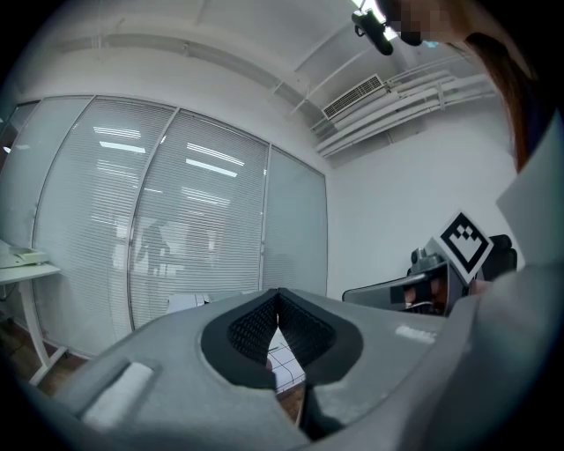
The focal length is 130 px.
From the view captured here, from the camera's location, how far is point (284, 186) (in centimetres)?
146.1

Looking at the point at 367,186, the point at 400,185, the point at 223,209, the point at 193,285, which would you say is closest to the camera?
the point at 193,285

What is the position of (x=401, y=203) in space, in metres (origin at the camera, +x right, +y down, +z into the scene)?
(1.402, -0.231, 1.243)

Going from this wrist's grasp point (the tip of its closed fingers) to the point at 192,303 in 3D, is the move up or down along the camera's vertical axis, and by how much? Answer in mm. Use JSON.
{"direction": "down", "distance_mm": 457}

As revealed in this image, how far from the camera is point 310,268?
5.050ft

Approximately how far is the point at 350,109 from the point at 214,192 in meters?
1.978

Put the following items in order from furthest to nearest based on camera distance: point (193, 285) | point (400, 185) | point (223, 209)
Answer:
1. point (400, 185)
2. point (223, 209)
3. point (193, 285)

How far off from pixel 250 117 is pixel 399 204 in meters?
2.037

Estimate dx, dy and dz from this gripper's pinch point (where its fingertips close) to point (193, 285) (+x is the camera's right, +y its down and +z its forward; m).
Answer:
(-0.662, 0.409, 0.717)

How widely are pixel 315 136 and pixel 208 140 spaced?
1.800 meters

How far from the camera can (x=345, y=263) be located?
64.62 inches

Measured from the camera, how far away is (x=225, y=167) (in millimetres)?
1090

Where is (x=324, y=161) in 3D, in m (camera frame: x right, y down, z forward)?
(0.719, -1.041, 2.056)

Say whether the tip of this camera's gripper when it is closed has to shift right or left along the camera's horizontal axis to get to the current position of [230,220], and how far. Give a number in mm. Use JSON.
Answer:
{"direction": "left", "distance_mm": 437}

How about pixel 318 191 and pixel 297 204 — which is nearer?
pixel 297 204

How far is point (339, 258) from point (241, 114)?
2.205 meters

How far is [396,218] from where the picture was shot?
1.269 m

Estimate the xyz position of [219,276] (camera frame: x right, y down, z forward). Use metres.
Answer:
(-0.488, 0.416, 0.954)

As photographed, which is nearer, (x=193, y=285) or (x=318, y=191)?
(x=193, y=285)

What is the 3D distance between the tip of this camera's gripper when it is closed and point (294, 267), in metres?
1.360

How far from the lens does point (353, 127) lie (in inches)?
55.87

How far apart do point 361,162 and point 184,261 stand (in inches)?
94.71

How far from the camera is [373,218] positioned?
148.0 cm

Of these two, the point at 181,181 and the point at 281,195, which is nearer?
the point at 181,181

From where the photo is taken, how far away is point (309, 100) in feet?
5.188

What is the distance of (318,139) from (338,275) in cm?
223.8

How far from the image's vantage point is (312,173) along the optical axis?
5.917ft
